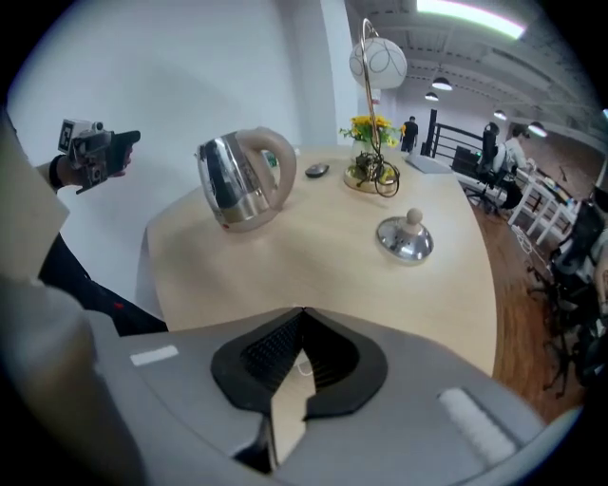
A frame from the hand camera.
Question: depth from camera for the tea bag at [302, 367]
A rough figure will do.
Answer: Around 0.12 metres.

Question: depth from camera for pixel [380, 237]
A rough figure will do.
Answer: Around 0.22 metres.

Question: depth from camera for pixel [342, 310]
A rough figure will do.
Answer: Around 0.15 metres.

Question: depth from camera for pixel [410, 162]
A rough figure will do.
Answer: Around 0.44 metres.

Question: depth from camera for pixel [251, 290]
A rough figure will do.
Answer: Around 0.19 metres.

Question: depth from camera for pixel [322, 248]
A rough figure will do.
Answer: Around 0.22 metres.

